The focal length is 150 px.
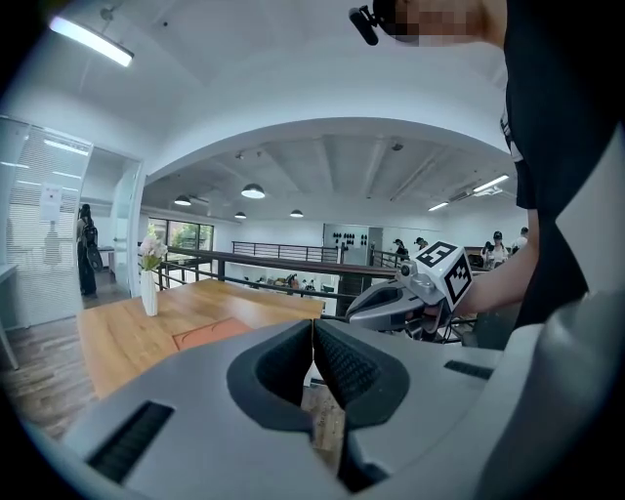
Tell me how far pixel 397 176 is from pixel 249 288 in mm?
5110

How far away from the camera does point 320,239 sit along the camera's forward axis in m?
6.556

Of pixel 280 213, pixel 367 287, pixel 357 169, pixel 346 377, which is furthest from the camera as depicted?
pixel 280 213

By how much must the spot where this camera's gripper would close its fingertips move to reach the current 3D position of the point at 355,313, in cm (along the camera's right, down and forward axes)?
(5.4, 3.9, 8.6)

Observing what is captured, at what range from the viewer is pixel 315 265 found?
43.48 inches

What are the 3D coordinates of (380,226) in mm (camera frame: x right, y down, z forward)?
(2915, -992, 5937)

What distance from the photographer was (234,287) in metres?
1.040

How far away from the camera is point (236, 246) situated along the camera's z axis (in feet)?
23.079

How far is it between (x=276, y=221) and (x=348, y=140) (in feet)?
15.653

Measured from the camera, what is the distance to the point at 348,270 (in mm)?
1039

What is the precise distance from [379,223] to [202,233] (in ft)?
26.107

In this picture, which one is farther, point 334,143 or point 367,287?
point 334,143

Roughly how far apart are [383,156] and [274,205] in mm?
4803

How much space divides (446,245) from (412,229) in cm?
694.1

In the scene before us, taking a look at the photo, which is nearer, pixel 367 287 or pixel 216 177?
pixel 367 287

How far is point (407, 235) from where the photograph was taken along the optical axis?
5.730 meters

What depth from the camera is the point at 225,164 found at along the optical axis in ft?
11.805

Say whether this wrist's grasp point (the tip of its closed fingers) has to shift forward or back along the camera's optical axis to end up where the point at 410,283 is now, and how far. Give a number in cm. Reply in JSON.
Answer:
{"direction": "forward", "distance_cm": 9.8}

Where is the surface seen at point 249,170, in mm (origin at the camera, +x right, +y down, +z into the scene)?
(-1952, -2465, 4085)

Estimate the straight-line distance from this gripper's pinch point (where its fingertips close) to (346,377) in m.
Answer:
0.049

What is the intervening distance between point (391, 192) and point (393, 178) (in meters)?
1.144

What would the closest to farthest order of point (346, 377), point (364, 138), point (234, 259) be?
point (346, 377)
point (234, 259)
point (364, 138)

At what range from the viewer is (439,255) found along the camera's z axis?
193mm

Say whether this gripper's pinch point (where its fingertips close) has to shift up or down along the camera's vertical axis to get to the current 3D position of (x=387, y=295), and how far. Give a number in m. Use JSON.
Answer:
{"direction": "down", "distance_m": 0.026}

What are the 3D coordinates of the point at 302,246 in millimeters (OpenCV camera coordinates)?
(-451, -120, 6686)

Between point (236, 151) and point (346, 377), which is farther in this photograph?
point (236, 151)

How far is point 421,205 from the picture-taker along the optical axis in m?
5.532
